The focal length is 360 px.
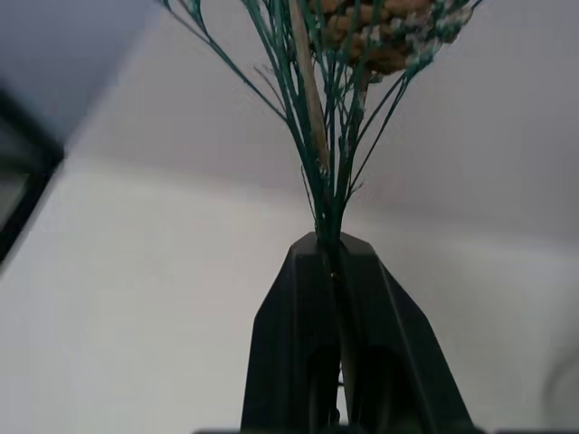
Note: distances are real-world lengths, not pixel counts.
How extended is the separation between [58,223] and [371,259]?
0.302 meters

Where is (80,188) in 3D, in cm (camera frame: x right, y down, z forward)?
(-18.0, -2.6, 30.6)

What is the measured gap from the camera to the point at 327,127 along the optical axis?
90 mm

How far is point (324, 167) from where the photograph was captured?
89 mm

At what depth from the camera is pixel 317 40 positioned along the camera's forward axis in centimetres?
8.7

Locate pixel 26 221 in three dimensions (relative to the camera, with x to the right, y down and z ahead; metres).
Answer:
(-0.222, 0.003, 0.298)

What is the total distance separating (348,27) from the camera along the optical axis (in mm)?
85

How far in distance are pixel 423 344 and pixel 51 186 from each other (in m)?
0.342

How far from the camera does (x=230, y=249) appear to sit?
27.2 centimetres

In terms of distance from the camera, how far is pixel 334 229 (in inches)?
3.52

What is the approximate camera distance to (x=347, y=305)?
6.9 centimetres

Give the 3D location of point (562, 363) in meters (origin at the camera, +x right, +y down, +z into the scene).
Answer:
(0.172, 0.092, 0.222)

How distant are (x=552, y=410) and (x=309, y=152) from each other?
0.785 ft

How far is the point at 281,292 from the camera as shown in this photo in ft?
0.234

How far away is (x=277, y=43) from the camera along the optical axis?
90mm
